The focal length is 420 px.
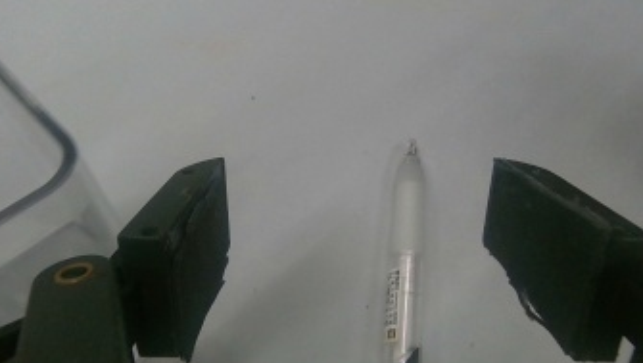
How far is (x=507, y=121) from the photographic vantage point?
20.1 centimetres

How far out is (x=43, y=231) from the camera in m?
0.146

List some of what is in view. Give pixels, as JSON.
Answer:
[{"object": "clear white pen", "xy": [402, 277]}]

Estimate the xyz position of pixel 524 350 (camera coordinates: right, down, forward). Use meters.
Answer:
(0.068, 0.057, 0.140)

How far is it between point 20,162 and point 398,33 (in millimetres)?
192

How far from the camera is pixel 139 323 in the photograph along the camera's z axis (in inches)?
2.81

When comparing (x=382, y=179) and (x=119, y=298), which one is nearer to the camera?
(x=119, y=298)

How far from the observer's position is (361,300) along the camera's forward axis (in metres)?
0.145

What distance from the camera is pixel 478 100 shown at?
208 millimetres

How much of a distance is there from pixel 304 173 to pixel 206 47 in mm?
92

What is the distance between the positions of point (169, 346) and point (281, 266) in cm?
7.8

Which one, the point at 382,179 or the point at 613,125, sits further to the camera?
the point at 613,125

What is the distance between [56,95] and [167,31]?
6.4cm

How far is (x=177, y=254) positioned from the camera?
0.072 m

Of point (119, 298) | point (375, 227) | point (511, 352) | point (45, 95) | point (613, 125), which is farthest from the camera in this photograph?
point (613, 125)

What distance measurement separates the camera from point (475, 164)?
184mm

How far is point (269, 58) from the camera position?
0.692 feet

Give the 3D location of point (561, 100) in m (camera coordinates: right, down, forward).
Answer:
(0.123, -0.041, 0.214)
